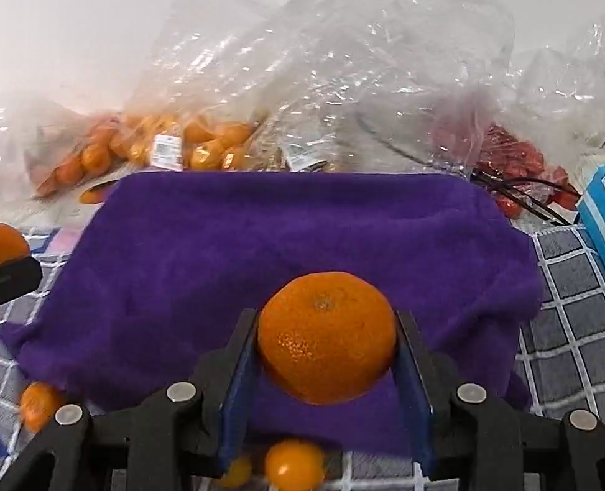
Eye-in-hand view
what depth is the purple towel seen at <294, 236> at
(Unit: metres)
Around 0.323 metres.
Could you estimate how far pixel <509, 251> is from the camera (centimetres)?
Approximately 24.1 centimetres.
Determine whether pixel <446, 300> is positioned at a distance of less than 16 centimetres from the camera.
Nope
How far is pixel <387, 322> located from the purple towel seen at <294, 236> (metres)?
Estimated: 0.219 metres.
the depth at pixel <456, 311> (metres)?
Close to 0.233 metres.
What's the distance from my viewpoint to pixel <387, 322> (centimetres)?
It's 10.8 centimetres away.
